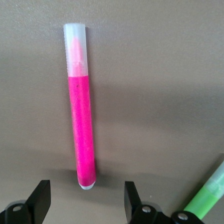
Operator question: how far should I jog the arm left/right and up/down to center on the green pen at pixel [217, 194]?
A. left 10.8 centimeters / down 0.3 centimeters B. right 10.8 centimeters / down 0.3 centimeters
B
